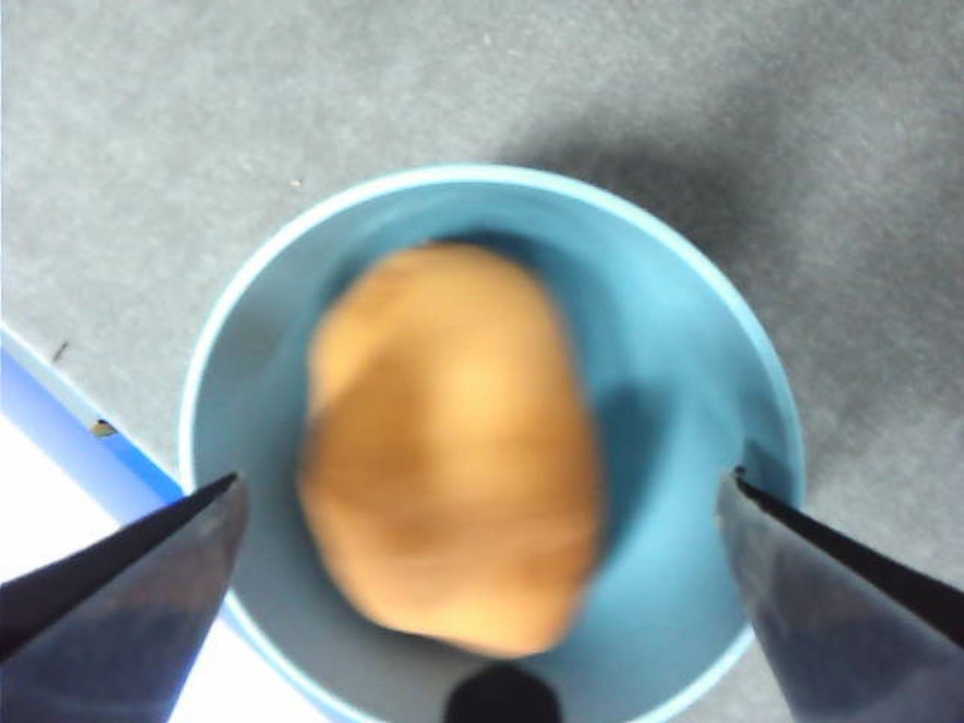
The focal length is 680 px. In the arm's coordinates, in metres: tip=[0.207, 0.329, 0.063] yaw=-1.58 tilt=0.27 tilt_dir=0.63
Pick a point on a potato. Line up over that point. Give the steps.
Potato: at (449, 490)
Where the gripper would land: (493, 490)
Error right in the picture ≈ -0.008 m
Error up in the picture ≈ 0.001 m
Picture right, in the arm's axes = (cos(yaw), sin(yaw)) = (cos(-1.58), sin(-1.58)) = (-0.009, -1.000)
Picture up, in the arm's axes = (-sin(yaw), cos(yaw)) = (1.000, -0.009)
Move = error right × picture right + error up × picture up = -0.008 × (-0.009, -1.000) + 0.001 × (1.000, -0.009) = (0.001, 0.008) m
New position = tip + move = (0.207, 0.329) + (0.001, 0.008) = (0.208, 0.337) m
Length of the move = √(0.001² + 0.008²) = 0.008 m
Lined up to begin with (within 0.02 m)? 0.008 < 0.02, so yes
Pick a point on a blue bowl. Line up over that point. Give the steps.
Blue bowl: at (684, 383)
Where the gripper would land: (493, 490)
Error right in the picture ≈ 0.039 m
Error up in the picture ≈ 0.017 m
Picture right, in the arm's axes = (cos(yaw), sin(yaw)) = (cos(-1.58), sin(-1.58)) = (-0.009, -1.000)
Picture up, in the arm's axes = (-sin(yaw), cos(yaw)) = (1.000, -0.009)
Move = error right × picture right + error up × picture up = 0.039 × (-0.009, -1.000) + 0.017 × (1.000, -0.009) = (0.017, -0.039) m
New position = tip + move = (0.207, 0.329) + (0.017, -0.039) = (0.224, 0.290) m
Length of the move = √(0.017² + (-0.039)²) = 0.043 m
Lined up to begin with (within 0.02 m)? 0.043 ≥ 0.02, so no
